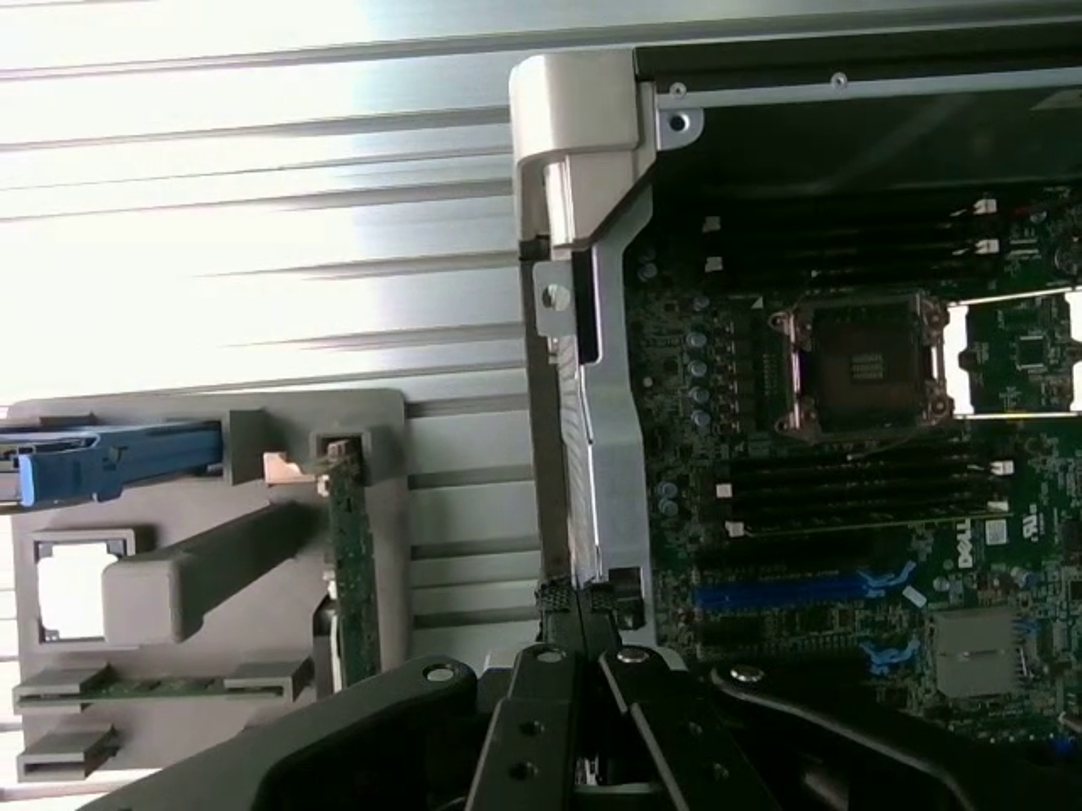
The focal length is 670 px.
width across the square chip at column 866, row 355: 0.082 m.
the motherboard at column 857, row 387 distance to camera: 0.352 m.
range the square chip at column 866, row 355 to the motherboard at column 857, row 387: 0.018 m.
